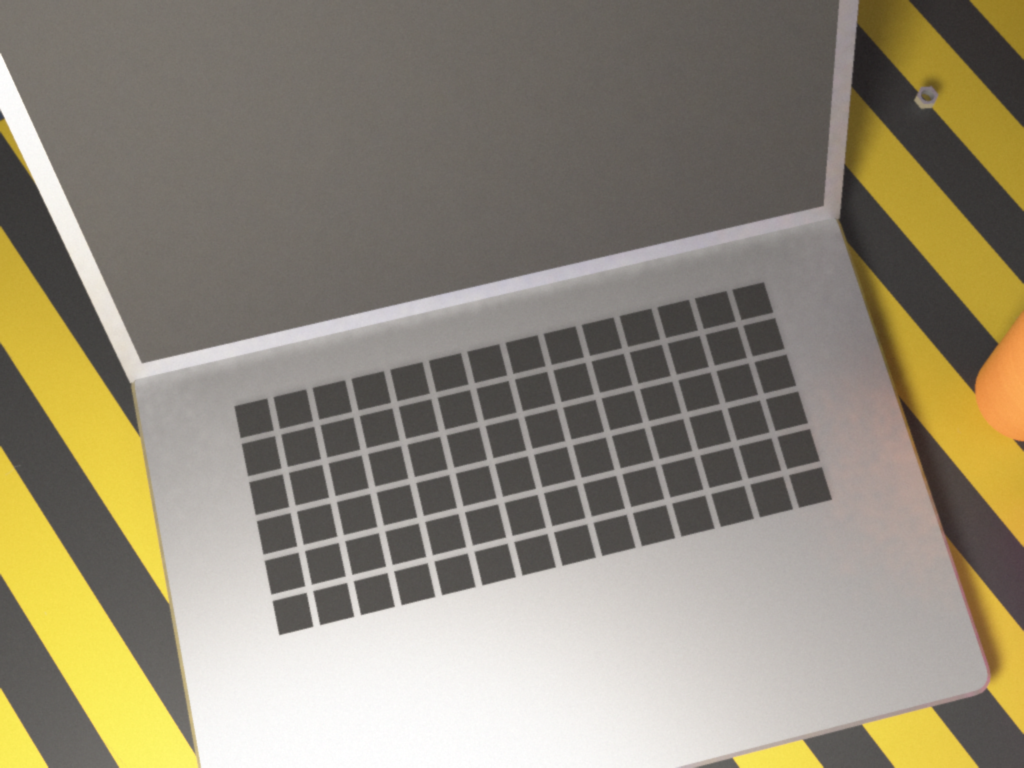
depth at the laptop at pixel [497, 373] ... 65 cm.
farther from lens, the nut at pixel [928, 92] or the spot at [720, 70] ... The nut at pixel [928, 92].
the spot at [868, 121] distance to camera ... 70 cm.
